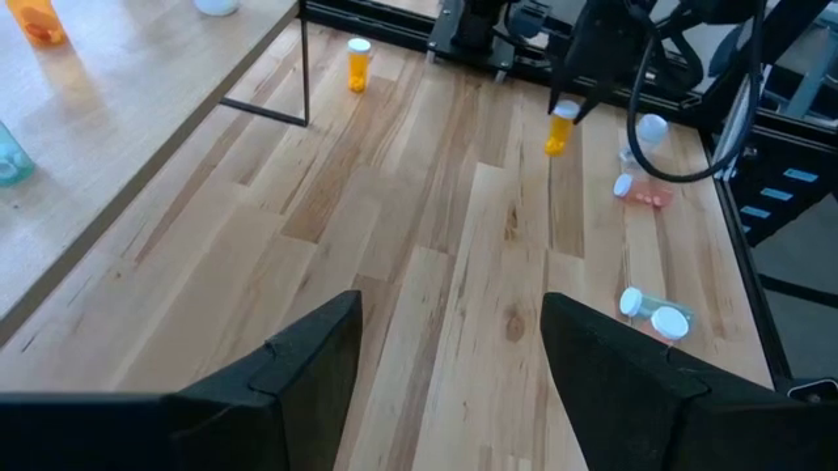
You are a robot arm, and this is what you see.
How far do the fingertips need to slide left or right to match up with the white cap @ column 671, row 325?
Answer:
Right 19 centimeters.
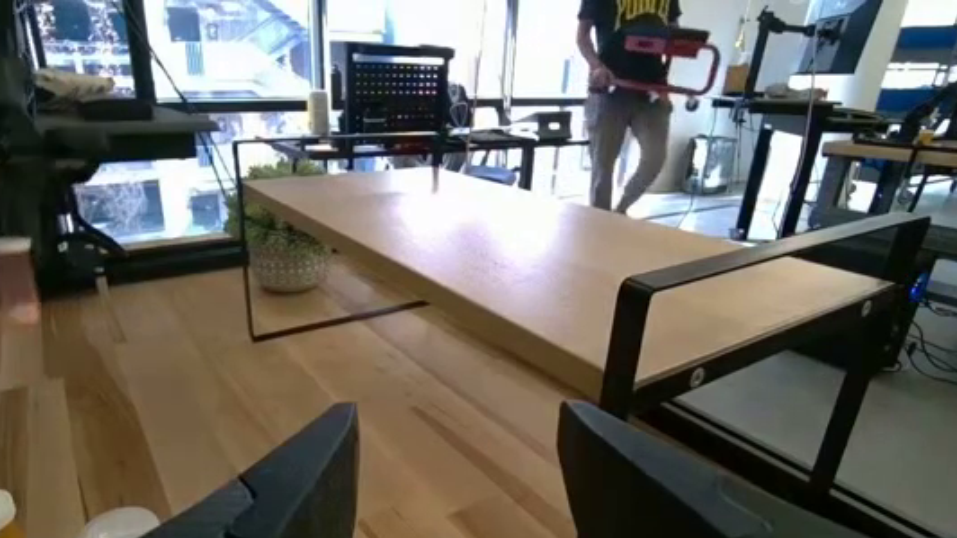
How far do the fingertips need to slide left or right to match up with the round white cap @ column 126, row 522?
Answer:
Left 13 centimeters.
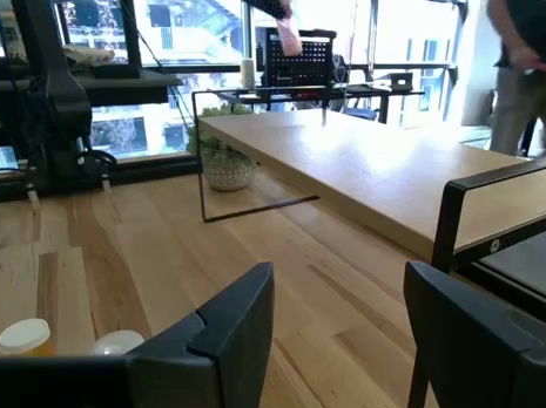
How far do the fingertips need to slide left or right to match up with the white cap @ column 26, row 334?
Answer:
Left 19 centimeters.
